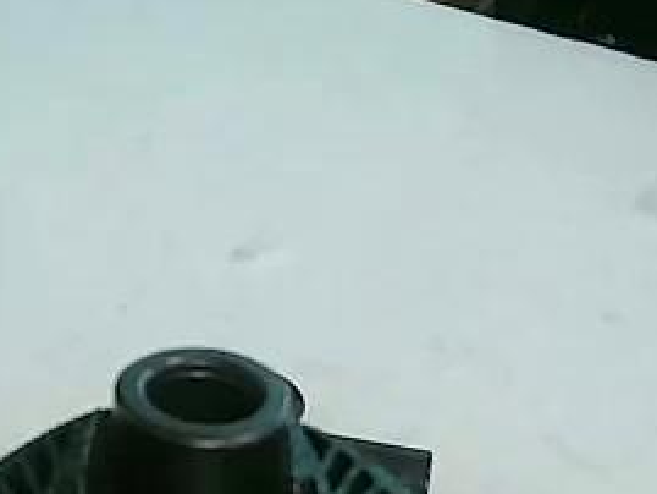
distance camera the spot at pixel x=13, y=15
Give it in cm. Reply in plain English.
The spot at pixel x=13, y=15 lies at roughly 50 centimetres from the camera.
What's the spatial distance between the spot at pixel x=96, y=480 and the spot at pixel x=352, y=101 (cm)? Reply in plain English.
The Euclidean distance from the spot at pixel x=96, y=480 to the spot at pixel x=352, y=101 measures 33 centimetres.
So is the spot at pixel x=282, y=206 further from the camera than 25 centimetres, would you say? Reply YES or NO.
YES
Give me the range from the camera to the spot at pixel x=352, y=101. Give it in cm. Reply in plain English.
The distance from the camera to the spot at pixel x=352, y=101 is 44 centimetres.
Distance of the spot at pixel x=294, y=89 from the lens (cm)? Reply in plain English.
Seen from the camera, the spot at pixel x=294, y=89 lies at a depth of 45 centimetres.
